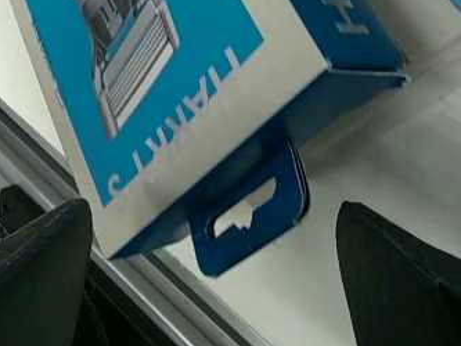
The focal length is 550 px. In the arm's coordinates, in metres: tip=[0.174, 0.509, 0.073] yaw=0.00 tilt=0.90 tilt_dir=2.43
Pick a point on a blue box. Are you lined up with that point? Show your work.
Blue box: at (200, 31)
Where the gripper would land if it went straight down: (232, 192)
Gap right in the picture ≈ -0.006 m
Gap up in the picture ≈ 0.046 m
Picture right, in the arm's axes = (cos(yaw), sin(yaw)) = (cos(0.00), sin(0.00)) = (1.000, 0.000)
Picture up, in the arm's axes = (-sin(yaw), cos(yaw)) = (0.000, 1.000)
Move = gap right × picture right + gap up × picture up = -0.006 × (1.000, 0.000) + 0.046 × (0.000, 1.000) = (-0.006, 0.046) m
Goal = tip + move = (0.174, 0.509) + (-0.006, 0.046) = (0.168, 0.555) m
Distance to move = √((-0.006)² + 0.046²) = 0.046 m
Lined up (within 0.02 m)? 0.046 ≥ 0.02, so no
